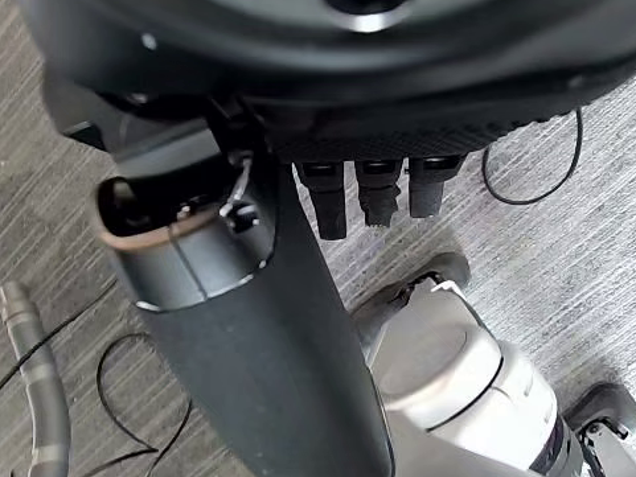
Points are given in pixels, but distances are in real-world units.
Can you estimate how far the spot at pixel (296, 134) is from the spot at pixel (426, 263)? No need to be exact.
50 cm
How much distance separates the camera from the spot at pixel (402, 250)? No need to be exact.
54 cm
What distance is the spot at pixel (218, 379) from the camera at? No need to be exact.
7 cm
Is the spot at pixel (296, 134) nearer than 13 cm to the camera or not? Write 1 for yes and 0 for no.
1
